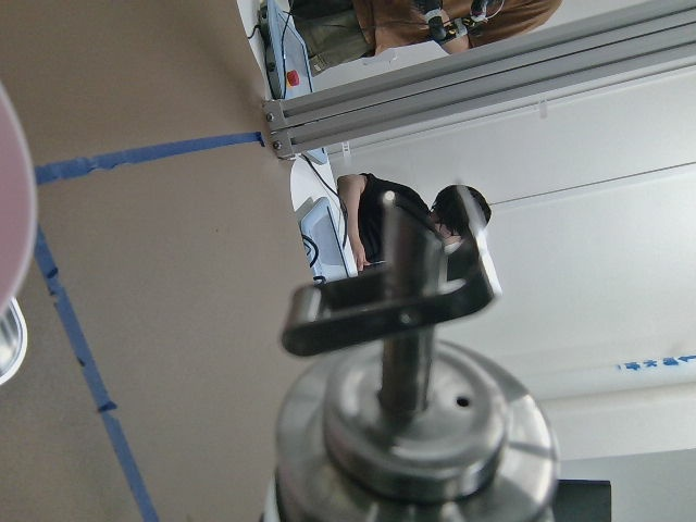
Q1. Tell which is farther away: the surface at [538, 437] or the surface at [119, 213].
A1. surface at [119, 213]

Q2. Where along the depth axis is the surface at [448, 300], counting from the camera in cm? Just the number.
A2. 14.1

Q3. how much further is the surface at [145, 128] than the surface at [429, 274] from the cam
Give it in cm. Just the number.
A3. 22.0

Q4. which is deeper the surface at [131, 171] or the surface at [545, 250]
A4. surface at [545, 250]

